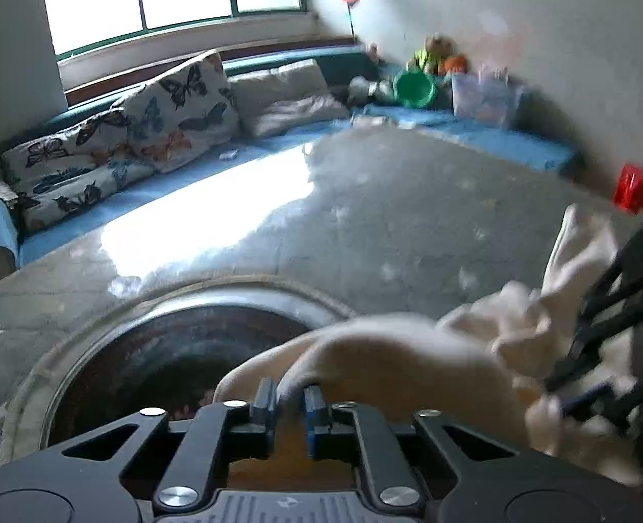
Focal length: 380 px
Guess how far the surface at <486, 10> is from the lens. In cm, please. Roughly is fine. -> 168 cm
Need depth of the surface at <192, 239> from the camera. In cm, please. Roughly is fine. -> 39 cm
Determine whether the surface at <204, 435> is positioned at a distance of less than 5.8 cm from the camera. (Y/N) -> N
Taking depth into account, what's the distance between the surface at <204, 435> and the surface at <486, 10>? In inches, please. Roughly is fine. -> 94 in
